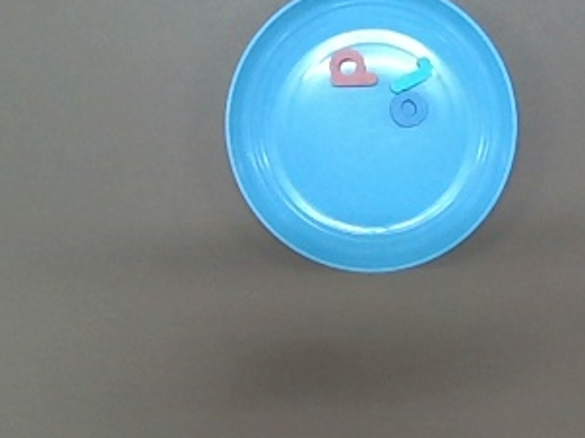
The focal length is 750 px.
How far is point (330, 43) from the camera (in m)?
0.511
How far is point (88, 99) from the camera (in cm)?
52.1
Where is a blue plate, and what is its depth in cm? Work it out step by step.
Position in the image: (372, 177)
Opposite edges: (227, 125), (516, 125)
Apparent size = 516 - 227 = 289 px
Real size ≈ 19.7 cm
Depth = focal length * real size / apparent size = 750 * 19.7 / 289 = 51.1 cm
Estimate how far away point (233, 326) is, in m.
0.563
